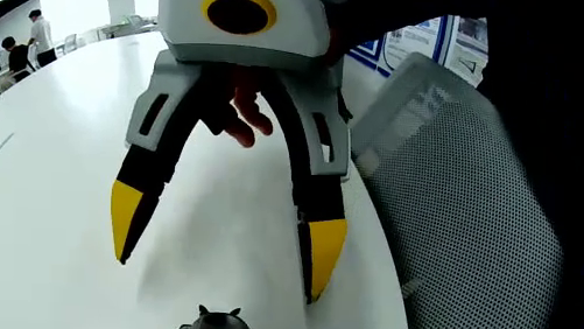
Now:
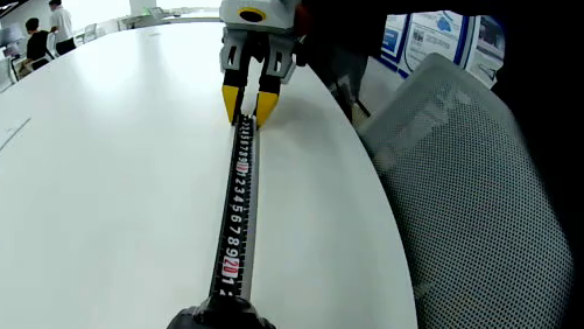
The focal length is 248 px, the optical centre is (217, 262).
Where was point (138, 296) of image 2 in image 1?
[130, 310]
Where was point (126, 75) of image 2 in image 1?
[108, 86]
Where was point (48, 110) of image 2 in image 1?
[31, 123]
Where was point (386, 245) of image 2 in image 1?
[372, 246]
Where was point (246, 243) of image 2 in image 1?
moved
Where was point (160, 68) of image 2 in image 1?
[141, 78]
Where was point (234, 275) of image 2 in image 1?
moved
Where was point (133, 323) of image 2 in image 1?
out of view
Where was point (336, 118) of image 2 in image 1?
hidden
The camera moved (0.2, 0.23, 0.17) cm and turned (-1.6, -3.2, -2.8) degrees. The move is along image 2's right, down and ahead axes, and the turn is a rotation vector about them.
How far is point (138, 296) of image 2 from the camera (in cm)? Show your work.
In image 1: (130, 310)
Lens distortion: small
With the camera's turn undone = (130, 310) rotated by (1.6, 3.2, 2.8) degrees = (144, 298)
Parallax in x = 144 - 138 = 6 px, too small to triangulate
Estimated depth ≈ 16.1 cm
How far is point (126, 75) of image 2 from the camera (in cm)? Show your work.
In image 1: (108, 86)
Lens distortion: too large to triangulate
Estimated depth ≈ 37.9 cm
